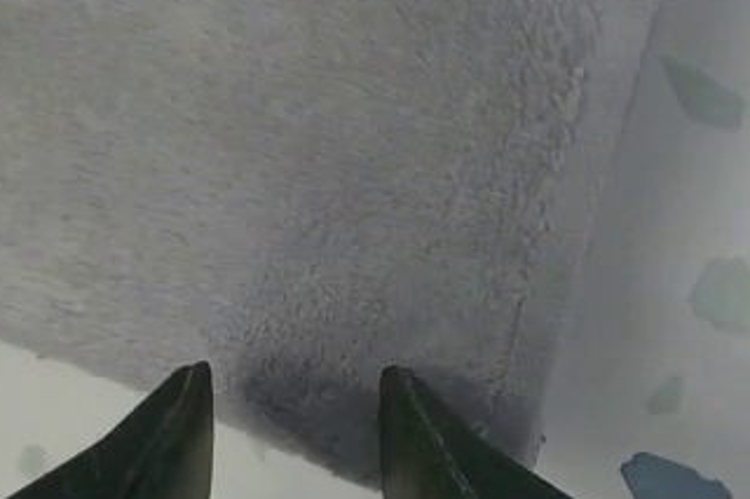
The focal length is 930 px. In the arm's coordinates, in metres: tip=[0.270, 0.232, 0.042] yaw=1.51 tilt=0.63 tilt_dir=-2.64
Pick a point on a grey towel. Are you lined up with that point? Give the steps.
Grey towel: at (151, 36)
Going straight down, the gripper lands at: (348, 327)
Gap right in the image ~ -0.038 m
Gap up in the image ~ 0.052 m
Image right, in the arm's axes = (cos(yaw), sin(yaw)) = (cos(1.51), sin(1.51)) = (0.061, 0.998)
Image up, in the arm's axes = (-sin(yaw), cos(yaw)) = (-0.998, 0.061)
Move = gap right * image right + gap up * image up = -0.038 * (0.061, 0.998) + 0.052 * (-0.998, 0.061) = (-0.054, -0.035) m
Goal = tip + move = (0.270, 0.232) + (-0.054, -0.035) = (0.216, 0.197) m
Length of the move = sqrt((-0.054)**2 + (-0.035)**2) = 0.064 m
Lined up (within 0.02 m)? 0.064 >= 0.02, so no
